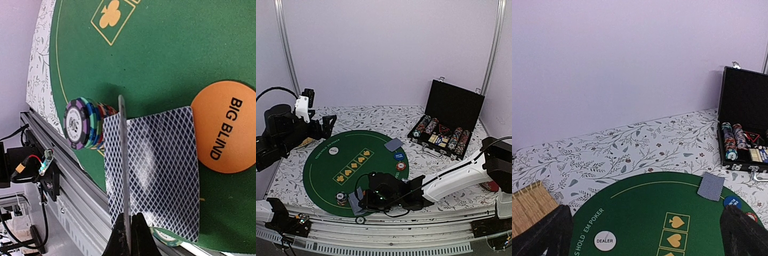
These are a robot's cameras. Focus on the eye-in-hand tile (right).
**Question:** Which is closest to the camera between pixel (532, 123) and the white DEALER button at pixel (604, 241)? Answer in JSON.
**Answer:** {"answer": "white DEALER button at pixel (604, 241)"}

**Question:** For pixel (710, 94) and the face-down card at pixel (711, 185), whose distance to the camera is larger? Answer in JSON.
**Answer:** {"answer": "pixel (710, 94)"}

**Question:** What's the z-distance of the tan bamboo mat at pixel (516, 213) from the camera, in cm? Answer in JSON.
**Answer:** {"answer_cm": 36.0}

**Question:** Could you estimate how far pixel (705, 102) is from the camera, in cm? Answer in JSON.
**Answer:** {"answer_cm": 74.3}

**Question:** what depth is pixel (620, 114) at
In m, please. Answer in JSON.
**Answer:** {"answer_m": 0.645}

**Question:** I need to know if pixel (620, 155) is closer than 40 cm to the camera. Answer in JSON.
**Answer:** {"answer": false}

